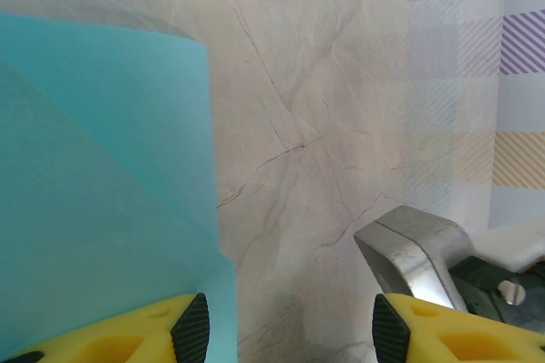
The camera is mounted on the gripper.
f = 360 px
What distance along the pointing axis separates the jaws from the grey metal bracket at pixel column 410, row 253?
The remaining forward travel before the fingers are even with the grey metal bracket at pixel column 410, row 253 is 1.1 centimeters.
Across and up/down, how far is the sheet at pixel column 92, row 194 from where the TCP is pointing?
Pointing the fingers straight at the sheet at pixel column 92, row 194 calls for a shift of 4.2 centimeters left and 3.6 centimeters up.
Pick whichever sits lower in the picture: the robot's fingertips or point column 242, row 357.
In the picture, point column 242, row 357 appears lower than the robot's fingertips.
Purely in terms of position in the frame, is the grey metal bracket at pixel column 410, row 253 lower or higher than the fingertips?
In the frame, the grey metal bracket at pixel column 410, row 253 appears higher than the fingertips.
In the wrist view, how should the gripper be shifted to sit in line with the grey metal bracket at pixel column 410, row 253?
For a straight-on approach to the grey metal bracket at pixel column 410, row 253, shift the end effector 3.3 centimeters right and 1.1 centimeters up.
